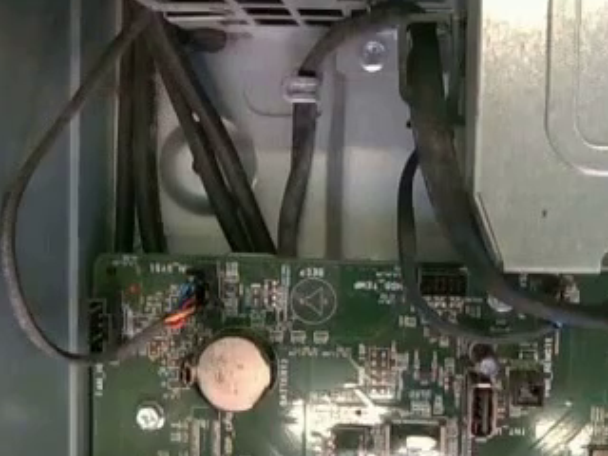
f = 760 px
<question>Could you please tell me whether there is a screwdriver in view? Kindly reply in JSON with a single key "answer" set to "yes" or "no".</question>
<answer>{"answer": "no"}</answer>
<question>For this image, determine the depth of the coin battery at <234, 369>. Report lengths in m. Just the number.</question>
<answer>0.202</answer>
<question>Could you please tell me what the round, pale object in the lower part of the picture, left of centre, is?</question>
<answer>It is a coin battery.</answer>
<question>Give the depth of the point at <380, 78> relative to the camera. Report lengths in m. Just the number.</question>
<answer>0.210</answer>
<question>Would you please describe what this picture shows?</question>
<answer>The picture shows the inside of an electronic device, with a green circuit board holding a coin battery, several dark cables running above and across it, and a silver metal housing at the upper right.</answer>
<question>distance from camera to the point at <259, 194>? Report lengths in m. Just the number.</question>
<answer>0.220</answer>
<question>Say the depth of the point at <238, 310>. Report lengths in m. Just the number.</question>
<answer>0.207</answer>
